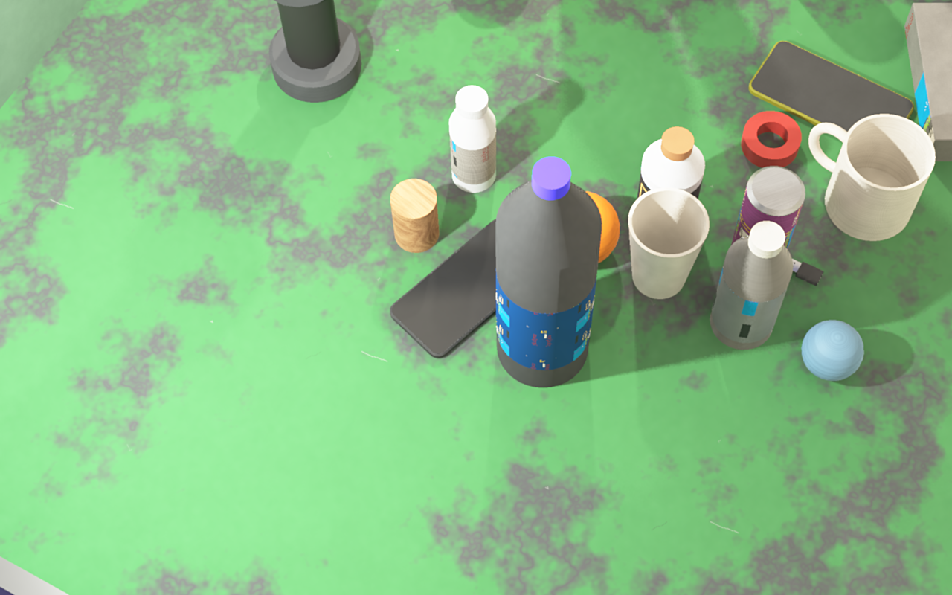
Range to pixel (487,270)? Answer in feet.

5.0 feet.

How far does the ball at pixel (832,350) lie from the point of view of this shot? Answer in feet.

4.7 feet.

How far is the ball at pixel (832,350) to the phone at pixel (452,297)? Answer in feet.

1.2 feet.

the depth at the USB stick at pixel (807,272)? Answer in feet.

5.0 feet.

